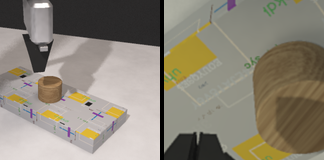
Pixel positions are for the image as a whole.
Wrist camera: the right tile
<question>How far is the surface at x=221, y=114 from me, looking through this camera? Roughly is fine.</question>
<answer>7 inches</answer>
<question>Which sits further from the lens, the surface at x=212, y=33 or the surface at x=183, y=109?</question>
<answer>the surface at x=183, y=109</answer>
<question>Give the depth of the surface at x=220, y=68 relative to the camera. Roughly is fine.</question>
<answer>6 inches</answer>
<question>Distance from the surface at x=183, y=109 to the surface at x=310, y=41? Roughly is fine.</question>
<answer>3 inches</answer>
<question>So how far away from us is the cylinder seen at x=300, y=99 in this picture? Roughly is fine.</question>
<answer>5 inches</answer>
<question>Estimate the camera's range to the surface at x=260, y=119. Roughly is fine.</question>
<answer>6 inches</answer>
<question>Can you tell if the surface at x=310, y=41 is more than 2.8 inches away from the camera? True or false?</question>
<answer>true</answer>
